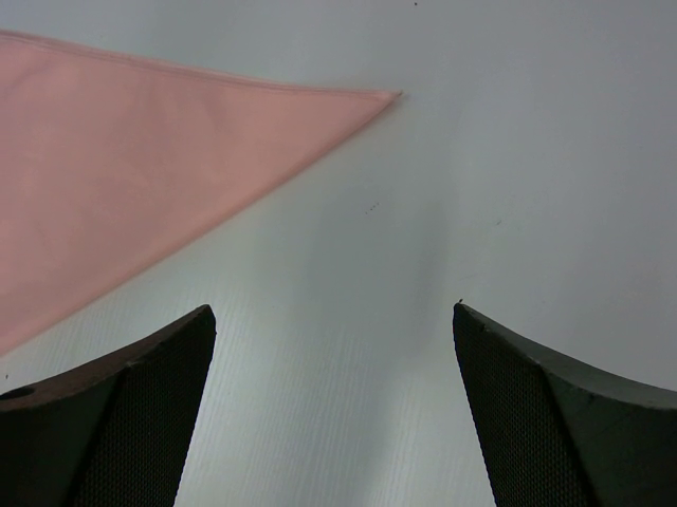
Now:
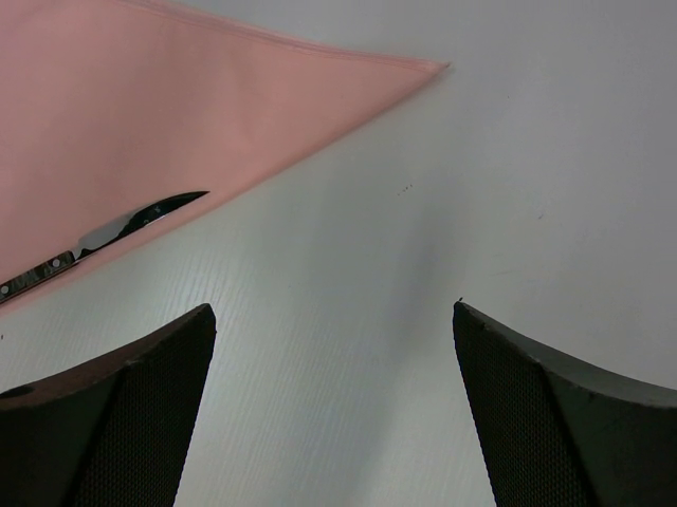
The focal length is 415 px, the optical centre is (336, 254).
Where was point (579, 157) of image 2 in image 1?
[526, 166]
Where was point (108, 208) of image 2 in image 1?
[99, 245]
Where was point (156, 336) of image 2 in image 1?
on the gripper
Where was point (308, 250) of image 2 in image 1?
[284, 270]
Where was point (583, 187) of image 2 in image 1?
[533, 193]
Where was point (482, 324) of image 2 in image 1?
on the gripper
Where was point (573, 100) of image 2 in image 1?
[517, 116]
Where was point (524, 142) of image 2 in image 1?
[475, 156]
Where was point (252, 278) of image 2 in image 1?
[234, 300]
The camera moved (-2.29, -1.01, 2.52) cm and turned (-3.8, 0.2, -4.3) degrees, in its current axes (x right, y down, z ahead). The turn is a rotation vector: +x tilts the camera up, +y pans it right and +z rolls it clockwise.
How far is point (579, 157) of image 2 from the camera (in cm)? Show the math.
Match in image 1: (526, 166)
Lens distortion: small
Without the rotation = (526, 166) rotated by (3.8, -0.2, 4.3) degrees = (534, 152)
Disparity in x = 534 − 579 = -45 px
Pixels from centre = 534 − 336 = 198 px
Depth = (focal length × move right − pixels from centre × move ahead) ÷ disparity = (415 × (-2.29) − 198 × 2.52) ÷ (-45) = (-950.35 − 498.96) ÷ (-45) = -1449.31 ÷ (-45) = 32.2 cm
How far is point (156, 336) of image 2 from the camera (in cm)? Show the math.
Match in image 1: it moves with the camera, so can't triangulate
Estimated depth ≈ 11.4 cm
